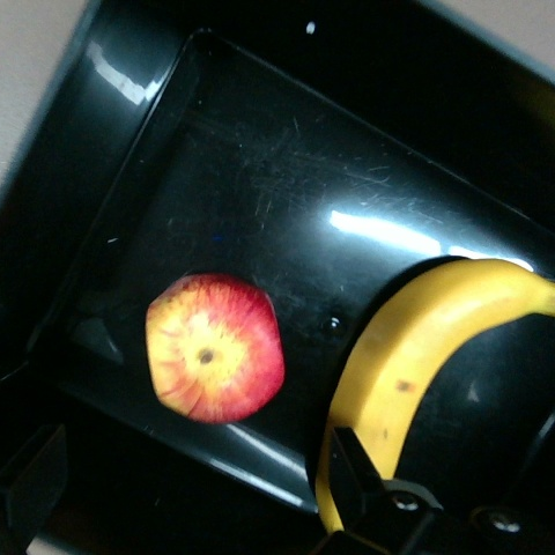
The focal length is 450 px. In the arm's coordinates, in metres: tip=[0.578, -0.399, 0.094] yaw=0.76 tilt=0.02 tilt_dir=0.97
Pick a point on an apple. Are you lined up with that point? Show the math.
Apple: at (214, 362)
Spot straight below the gripper: (201, 414)
Offset right in the picture ≈ 0.006 m
Offset up in the picture ≈ 0.023 m
Picture right, in the arm's axes = (cos(yaw), sin(yaw)) = (cos(0.76), sin(0.76)) = (0.725, 0.689)
Picture up, in the arm's axes = (-sin(yaw), cos(yaw)) = (-0.689, 0.725)
Move = offset right × picture right + offset up × picture up = 0.006 × (0.725, 0.689) + 0.023 × (-0.689, 0.725) = (-0.011, 0.021) m
Goal = tip + move = (0.578, -0.399) + (-0.011, 0.021) = (0.567, -0.378) m
Distance to move = √((-0.011)² + 0.021²) = 0.024 m
Lined up (within 0.02 m)? 0.024 ≥ 0.02, so no
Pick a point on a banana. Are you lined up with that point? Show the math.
Banana: at (419, 347)
Spot straight below the gripper: (201, 414)
Offset right in the picture ≈ 0.110 m
Offset up in the picture ≈ 0.021 m
Picture right, in the arm's axes = (cos(yaw), sin(yaw)) = (cos(0.76), sin(0.76)) = (0.725, 0.689)
Picture up, in the arm's axes = (-sin(yaw), cos(yaw)) = (-0.689, 0.725)
Move = offset right × picture right + offset up × picture up = 0.110 × (0.725, 0.689) + 0.021 × (-0.689, 0.725) = (0.065, 0.091) m
Goal = tip + move = (0.578, -0.399) + (0.065, 0.091) = (0.643, -0.308) m
Distance to move = √(0.065² + 0.091²) = 0.112 m
Lined up (within 0.02 m)? 0.112 ≥ 0.02, so no
